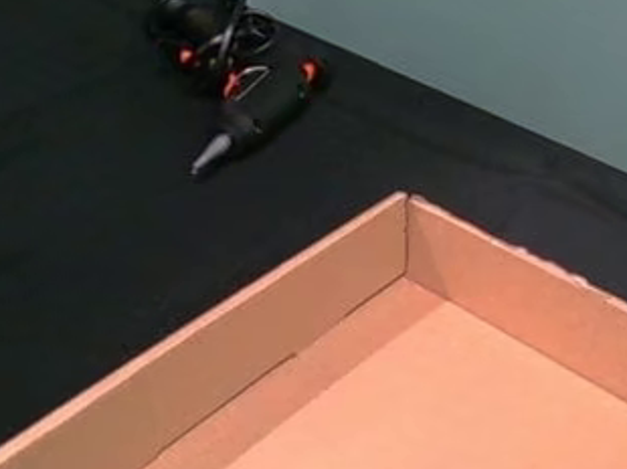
the shallow brown cardboard box located at [439, 447] vs pixel [350, 5] nearer:
shallow brown cardboard box located at [439, 447]
pixel [39, 124] depth estimate (mm):
459
pixel [154, 211] camera depth (mm):
389
